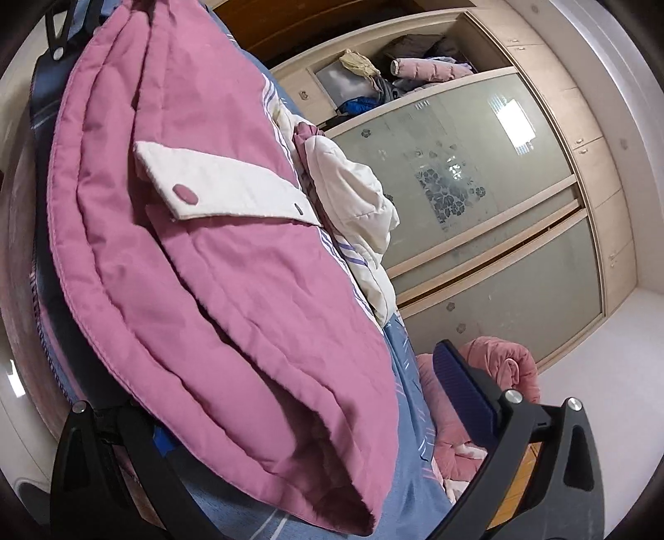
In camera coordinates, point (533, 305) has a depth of 1107 mm.
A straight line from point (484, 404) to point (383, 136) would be 1304 mm long.
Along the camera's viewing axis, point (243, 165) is 178 mm out.
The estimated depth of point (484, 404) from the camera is 65 mm.
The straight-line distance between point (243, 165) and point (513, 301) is 1468 mm.
